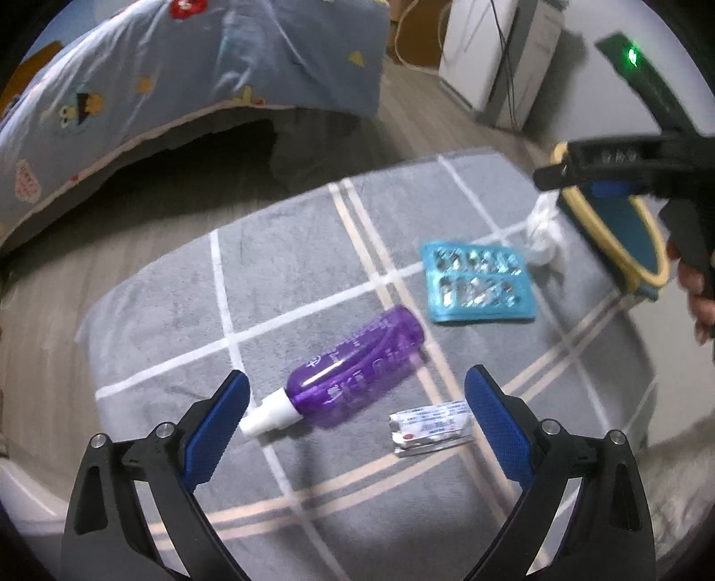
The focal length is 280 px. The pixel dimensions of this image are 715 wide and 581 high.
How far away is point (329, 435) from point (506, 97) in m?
1.048

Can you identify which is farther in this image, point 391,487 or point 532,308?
point 532,308

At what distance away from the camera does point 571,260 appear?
223 mm

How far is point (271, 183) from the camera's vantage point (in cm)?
56.3

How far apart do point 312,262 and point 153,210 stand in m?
0.601

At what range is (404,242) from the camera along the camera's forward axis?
0.732 feet

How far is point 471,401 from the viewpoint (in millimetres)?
103

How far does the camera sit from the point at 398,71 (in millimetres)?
965

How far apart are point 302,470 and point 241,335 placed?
0.102 meters

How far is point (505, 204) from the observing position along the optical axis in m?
0.250

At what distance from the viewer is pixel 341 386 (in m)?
0.150

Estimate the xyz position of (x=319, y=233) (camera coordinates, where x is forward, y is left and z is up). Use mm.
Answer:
(222, 31, 51)

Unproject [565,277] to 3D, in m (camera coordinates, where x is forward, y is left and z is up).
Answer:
(0.215, -0.205, 0.017)

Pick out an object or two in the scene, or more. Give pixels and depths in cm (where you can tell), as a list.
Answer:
- grey checked cloth [277,277]: 20.4 cm
- purple spray bottle [353,371]: 15.2 cm
- bin [626,242]
- small silver foil packet [431,428]: 15.4 cm
- teal blister pack [481,282]: 20.0 cm

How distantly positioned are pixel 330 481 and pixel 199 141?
2.978ft

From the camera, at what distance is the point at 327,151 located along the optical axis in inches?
22.98

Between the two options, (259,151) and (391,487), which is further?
(259,151)

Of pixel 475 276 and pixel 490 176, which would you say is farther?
pixel 490 176
